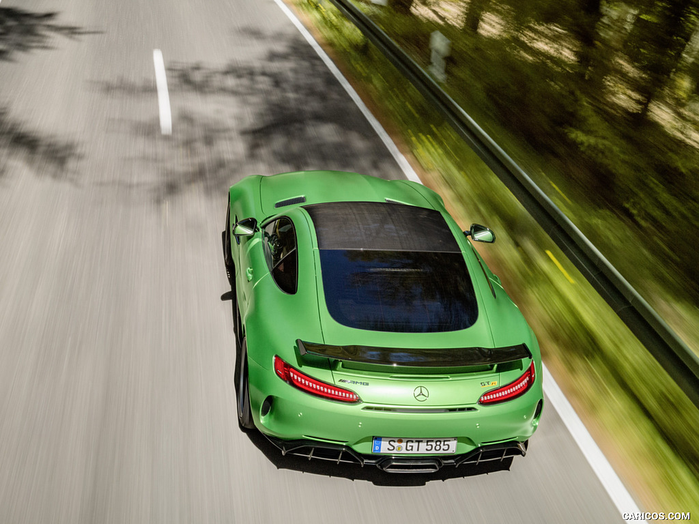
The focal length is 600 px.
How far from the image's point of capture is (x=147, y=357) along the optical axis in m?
4.83

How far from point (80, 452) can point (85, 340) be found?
1.16 metres

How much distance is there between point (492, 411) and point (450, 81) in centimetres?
944

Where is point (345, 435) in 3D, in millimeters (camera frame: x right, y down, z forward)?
(-27, 1063, 3658)

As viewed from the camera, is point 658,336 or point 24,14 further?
point 24,14

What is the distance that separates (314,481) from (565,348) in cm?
267

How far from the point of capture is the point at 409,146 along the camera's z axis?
9031 mm

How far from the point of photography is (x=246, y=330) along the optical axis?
14.1ft

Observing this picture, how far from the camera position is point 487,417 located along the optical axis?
374 cm

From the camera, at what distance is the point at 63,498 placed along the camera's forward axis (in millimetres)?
3732

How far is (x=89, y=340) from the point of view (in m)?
4.94

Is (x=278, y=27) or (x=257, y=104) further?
(x=278, y=27)

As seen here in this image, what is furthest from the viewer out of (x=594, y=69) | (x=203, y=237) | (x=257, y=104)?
(x=594, y=69)

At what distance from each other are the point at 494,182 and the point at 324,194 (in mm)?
3345

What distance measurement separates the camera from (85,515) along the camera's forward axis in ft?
12.0

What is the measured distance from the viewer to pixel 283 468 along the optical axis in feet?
13.5

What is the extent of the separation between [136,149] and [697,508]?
24.1 ft

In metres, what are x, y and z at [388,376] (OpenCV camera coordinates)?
(0.24, 0.70, 3.64)

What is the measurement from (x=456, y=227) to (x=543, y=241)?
2.27 meters

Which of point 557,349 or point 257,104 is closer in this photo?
point 557,349

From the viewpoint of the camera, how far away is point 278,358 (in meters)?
3.82

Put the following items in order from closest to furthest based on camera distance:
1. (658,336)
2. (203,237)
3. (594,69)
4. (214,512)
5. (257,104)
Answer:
(214,512)
(658,336)
(203,237)
(257,104)
(594,69)

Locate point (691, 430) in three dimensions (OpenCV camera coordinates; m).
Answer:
(2.59, 1.28, 4.52)
